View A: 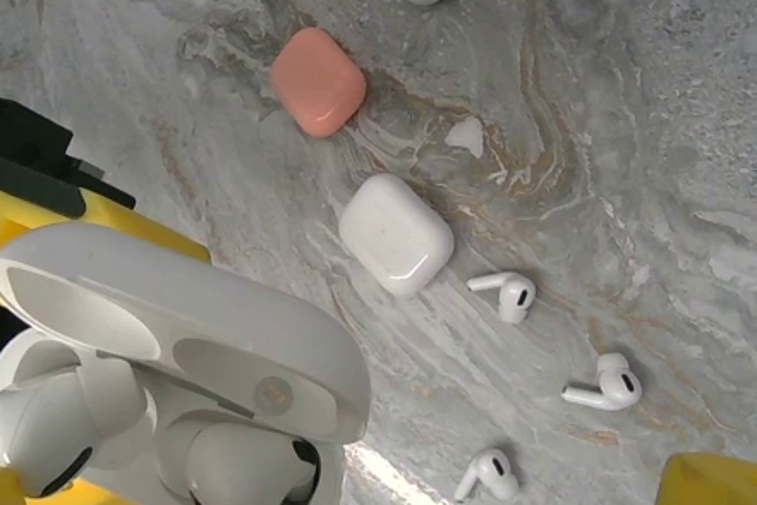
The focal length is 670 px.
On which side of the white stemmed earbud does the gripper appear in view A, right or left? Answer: left
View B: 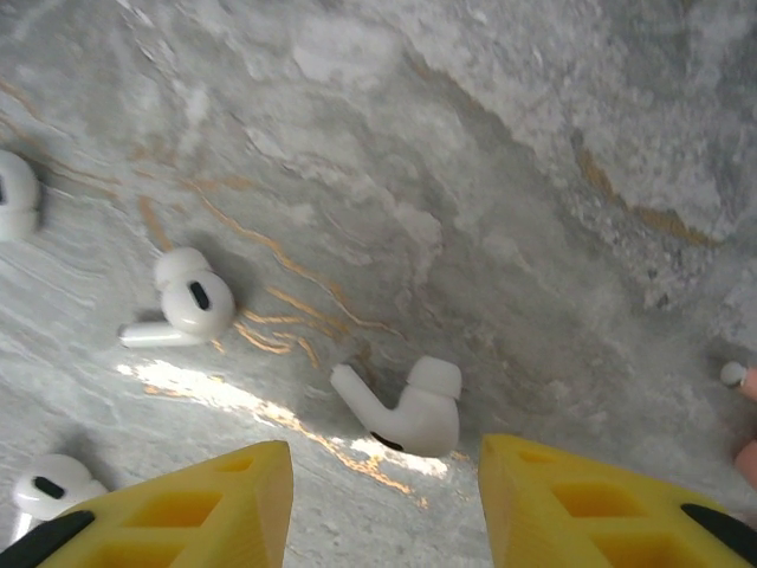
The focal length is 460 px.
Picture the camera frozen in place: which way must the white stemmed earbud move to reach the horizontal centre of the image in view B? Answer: right
